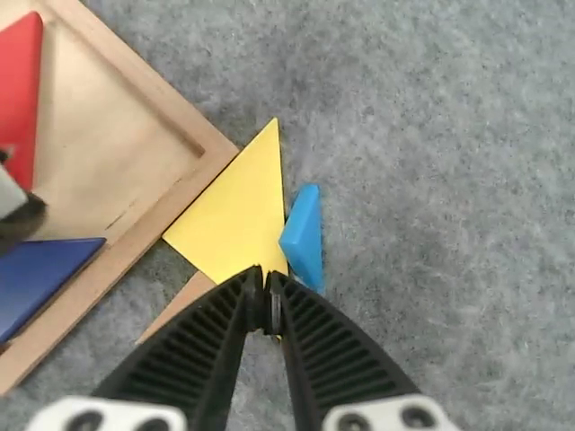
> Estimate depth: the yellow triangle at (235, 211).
16.6 centimetres.
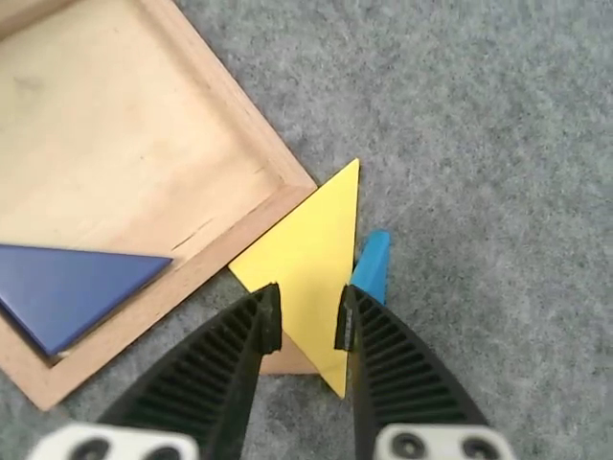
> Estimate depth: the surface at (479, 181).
20.8 centimetres.
